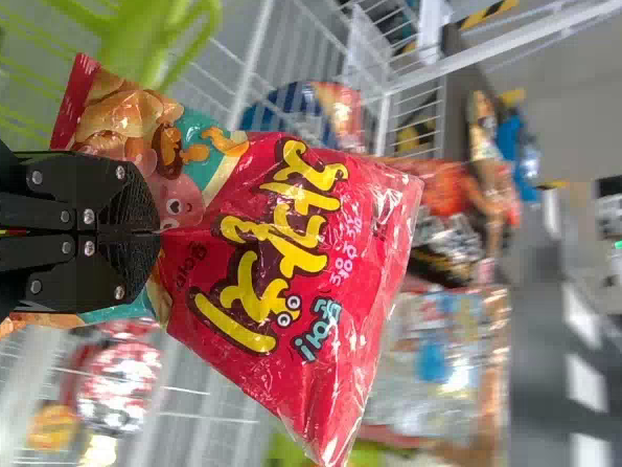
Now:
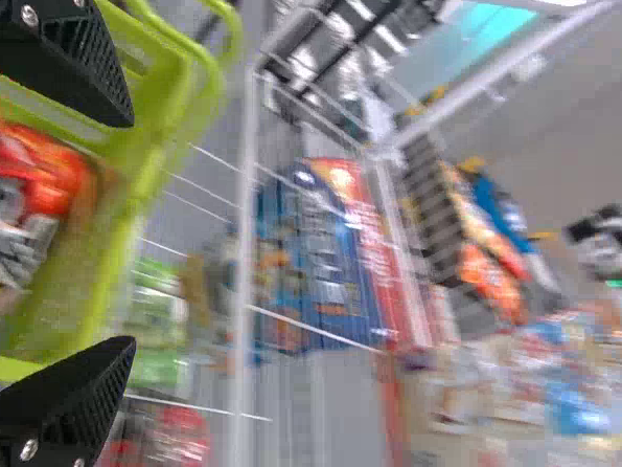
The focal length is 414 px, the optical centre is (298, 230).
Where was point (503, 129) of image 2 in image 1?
[559, 66]
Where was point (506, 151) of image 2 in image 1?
[553, 91]
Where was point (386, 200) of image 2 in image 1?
[379, 138]
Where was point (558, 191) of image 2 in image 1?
[591, 146]
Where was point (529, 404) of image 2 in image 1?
[408, 352]
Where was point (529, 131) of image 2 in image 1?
[586, 76]
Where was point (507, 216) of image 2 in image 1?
[524, 161]
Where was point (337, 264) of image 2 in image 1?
hidden
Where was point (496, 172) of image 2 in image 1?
[534, 111]
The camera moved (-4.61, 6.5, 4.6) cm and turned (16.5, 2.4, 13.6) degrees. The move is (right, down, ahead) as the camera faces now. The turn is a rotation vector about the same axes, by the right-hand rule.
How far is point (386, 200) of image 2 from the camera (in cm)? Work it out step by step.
Same point in image 1: (379, 138)
Lens distortion: small
Without the rotation = (379, 138) rotated by (-16.5, -2.4, -13.6) degrees = (350, 244)
Parallax in y = 244 - 200 = 44 px
Pixels from centre = 244 - 230 = 14 px
Depth = (focal length * move down - pixels from centre * move ahead) / parallax = (414 * 6.5 - 14 * 4.6) / 44 = (2691 - 64.4) / 44 = 2626.6 / 44 = 59.7 cm
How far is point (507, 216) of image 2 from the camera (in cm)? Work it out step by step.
Same point in image 1: (524, 161)
Lens distortion: small
Without the rotation = (524, 161) rotated by (-16.5, -2.4, -13.6) degrees = (490, 233)
Parallax in x = 490 - 507 = -17 px
Pixels from centre = 490 - 298 = 192 px
Depth = (focal length * move right - pixels from centre * move ahead) / parallax = (414 * (-4.61) - 192 * 4.6) / (-17) = (-1908.54 - 883.2) / (-17) = -2791.74 / (-17) = 164.2 cm
